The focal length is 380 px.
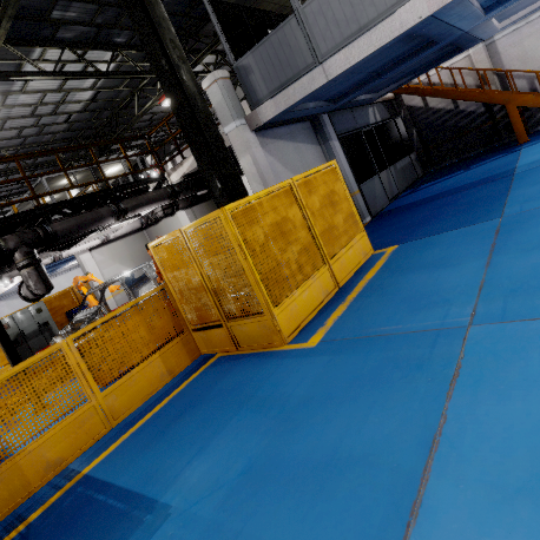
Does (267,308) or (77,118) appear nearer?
(267,308)

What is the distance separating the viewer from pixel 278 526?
2.72 m

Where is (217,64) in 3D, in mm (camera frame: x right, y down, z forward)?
(-2636, -10203, 18082)

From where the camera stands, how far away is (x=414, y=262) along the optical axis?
6863mm

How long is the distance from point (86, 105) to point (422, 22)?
14.3 m

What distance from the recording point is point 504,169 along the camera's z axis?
11.4 meters

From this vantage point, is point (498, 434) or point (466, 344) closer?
point (498, 434)

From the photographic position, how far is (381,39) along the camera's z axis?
282 inches

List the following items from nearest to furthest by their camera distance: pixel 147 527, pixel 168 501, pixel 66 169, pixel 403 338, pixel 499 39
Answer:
pixel 147 527, pixel 168 501, pixel 403 338, pixel 66 169, pixel 499 39

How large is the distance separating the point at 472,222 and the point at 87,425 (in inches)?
300

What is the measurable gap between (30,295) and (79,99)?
428 inches

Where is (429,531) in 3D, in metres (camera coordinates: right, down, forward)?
(0.90, 1.48, 2.29)

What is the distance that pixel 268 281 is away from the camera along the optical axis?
18.9 feet

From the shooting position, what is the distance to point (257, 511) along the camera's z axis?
2.93m

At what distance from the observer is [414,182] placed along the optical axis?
17298 millimetres

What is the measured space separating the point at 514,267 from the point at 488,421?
114 inches

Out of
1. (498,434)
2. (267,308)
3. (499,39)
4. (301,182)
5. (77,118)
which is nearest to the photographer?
(498,434)

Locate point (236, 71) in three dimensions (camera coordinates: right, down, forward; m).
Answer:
(-0.84, -4.88, 9.00)

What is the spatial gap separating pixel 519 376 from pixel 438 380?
0.61 m

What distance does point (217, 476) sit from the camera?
349cm

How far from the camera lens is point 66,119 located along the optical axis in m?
16.2

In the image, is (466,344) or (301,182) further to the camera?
(301,182)

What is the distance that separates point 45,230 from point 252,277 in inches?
215
